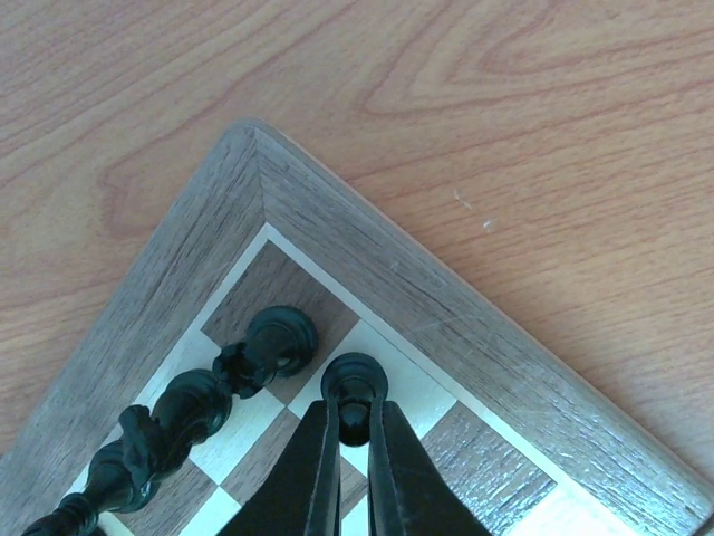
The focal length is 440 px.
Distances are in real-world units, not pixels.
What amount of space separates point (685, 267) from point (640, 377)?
0.032m

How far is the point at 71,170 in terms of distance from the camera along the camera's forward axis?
144mm

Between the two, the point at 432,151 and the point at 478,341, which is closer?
the point at 478,341

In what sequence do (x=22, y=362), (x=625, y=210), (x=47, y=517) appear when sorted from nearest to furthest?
(x=47, y=517) < (x=625, y=210) < (x=22, y=362)

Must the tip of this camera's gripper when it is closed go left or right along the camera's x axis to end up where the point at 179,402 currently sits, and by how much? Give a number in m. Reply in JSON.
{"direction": "left", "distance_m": 0.042}

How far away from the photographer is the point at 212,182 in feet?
0.361

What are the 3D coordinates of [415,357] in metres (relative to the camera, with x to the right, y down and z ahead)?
(0.015, 0.021, 0.104)

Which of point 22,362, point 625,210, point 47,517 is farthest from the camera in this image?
point 22,362

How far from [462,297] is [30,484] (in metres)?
0.136

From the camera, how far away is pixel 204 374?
111 mm

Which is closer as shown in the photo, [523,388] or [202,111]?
[523,388]

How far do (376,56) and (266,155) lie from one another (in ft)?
0.152

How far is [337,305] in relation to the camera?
106 mm

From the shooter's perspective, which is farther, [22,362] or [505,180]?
[22,362]

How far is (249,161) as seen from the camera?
10.8 centimetres

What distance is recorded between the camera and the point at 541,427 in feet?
0.327

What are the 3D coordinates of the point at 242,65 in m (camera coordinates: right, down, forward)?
(-0.033, -0.062, 0.131)

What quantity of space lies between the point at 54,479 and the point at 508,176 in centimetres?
15.7

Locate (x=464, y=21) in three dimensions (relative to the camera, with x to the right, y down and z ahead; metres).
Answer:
(0.031, -0.068, 0.119)

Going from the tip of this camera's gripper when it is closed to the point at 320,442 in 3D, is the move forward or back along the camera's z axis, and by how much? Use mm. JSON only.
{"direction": "back", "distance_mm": 23}

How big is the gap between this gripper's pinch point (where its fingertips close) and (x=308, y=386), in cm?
1.9

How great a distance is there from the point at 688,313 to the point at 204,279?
5.05 inches

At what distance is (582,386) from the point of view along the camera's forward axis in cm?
9.9

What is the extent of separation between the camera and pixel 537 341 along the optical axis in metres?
0.120

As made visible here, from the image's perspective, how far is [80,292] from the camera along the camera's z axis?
148 mm

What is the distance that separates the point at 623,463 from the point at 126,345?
0.415ft

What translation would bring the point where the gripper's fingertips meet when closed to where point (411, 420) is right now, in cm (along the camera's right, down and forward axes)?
(1.3, 0.2, 1.0)
